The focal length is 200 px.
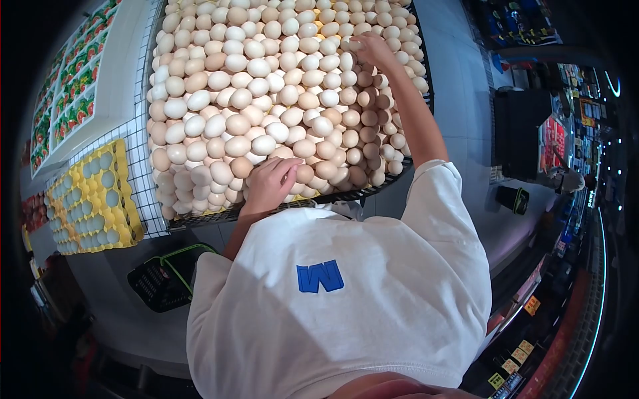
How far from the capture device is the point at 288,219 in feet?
1.07

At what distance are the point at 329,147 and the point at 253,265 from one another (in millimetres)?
293

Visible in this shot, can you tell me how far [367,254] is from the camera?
0.25 meters

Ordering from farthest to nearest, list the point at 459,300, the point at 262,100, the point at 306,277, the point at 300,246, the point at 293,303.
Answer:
the point at 262,100 → the point at 300,246 → the point at 306,277 → the point at 293,303 → the point at 459,300

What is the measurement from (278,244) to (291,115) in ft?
0.96

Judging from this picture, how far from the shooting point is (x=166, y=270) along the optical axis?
37.30 inches

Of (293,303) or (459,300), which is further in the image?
(293,303)

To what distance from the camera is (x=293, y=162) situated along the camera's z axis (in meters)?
0.35

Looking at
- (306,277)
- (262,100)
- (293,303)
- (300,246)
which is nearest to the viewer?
(293,303)

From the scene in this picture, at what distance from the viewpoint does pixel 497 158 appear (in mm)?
1935

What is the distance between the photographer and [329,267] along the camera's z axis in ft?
0.82

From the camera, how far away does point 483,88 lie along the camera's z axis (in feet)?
4.99

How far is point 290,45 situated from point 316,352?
1.844 ft

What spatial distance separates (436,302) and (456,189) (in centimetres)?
17.6

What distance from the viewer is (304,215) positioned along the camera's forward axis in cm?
36.1

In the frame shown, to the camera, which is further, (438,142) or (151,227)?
(151,227)

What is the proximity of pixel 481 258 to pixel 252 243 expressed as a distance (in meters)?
0.29

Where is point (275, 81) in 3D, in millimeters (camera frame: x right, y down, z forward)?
(-118, -266, 375)

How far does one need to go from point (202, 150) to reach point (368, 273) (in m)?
0.36

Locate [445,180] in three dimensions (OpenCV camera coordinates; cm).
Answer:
(17.3, -3.4, 26.8)

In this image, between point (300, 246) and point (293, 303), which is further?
point (300, 246)

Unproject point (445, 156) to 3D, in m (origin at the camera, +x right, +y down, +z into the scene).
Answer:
(0.205, -0.084, 0.311)

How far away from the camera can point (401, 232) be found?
0.832 ft
